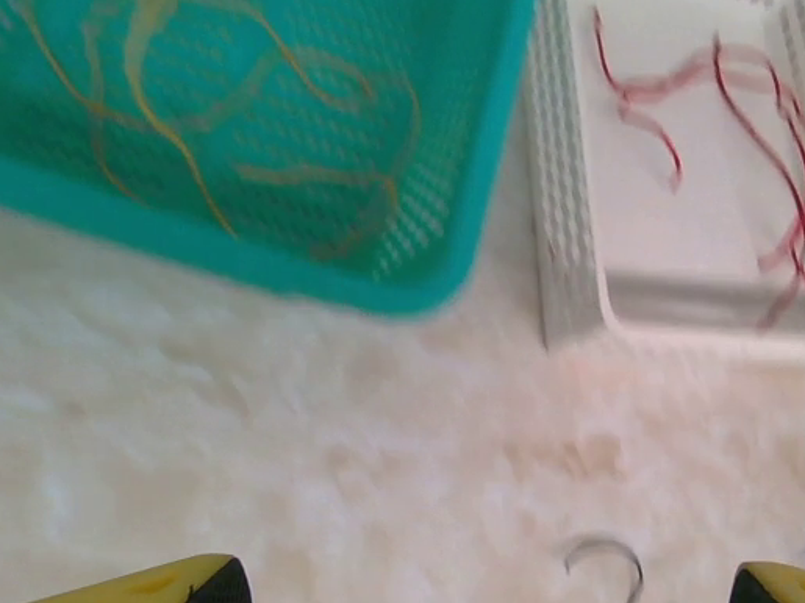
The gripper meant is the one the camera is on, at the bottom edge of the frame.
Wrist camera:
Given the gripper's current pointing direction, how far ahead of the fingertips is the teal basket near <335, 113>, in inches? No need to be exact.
12 in
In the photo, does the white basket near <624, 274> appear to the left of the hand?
no
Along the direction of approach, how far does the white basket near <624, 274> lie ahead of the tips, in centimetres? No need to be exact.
32 cm
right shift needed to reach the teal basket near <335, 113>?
no
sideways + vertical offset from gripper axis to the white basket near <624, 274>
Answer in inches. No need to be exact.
right: 3 in, then down: 2 in
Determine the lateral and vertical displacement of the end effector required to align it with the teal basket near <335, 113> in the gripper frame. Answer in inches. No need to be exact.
left: 4 in, then up: 2 in
